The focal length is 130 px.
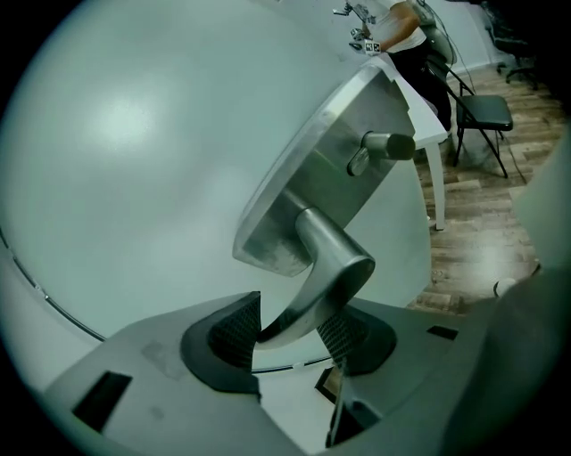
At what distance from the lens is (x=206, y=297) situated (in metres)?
0.43
